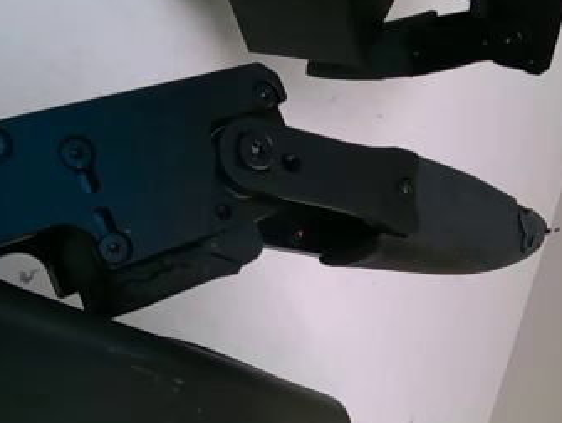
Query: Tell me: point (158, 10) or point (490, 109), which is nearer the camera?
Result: Point (158, 10).
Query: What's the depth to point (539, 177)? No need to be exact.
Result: 673 mm.
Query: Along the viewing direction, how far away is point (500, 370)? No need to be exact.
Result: 703 mm.
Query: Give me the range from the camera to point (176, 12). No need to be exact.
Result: 229 mm.
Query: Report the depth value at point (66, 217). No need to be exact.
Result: 74 mm.
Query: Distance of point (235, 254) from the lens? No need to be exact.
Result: 88 mm.
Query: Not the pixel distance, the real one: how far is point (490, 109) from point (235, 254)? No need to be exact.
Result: 469 mm.
